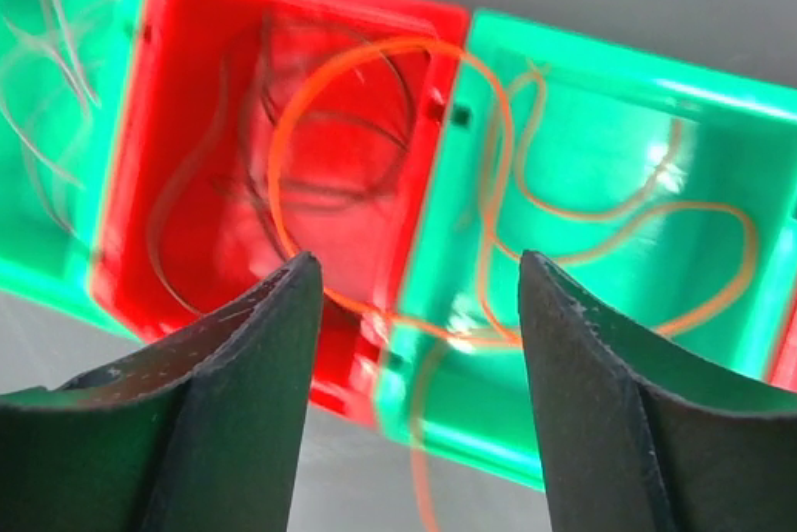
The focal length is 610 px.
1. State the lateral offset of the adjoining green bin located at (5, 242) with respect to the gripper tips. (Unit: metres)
For the adjoining green bin located at (5, 242): 0.212 metres left.
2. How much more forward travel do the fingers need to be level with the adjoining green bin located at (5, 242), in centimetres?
Still 9.0 centimetres.
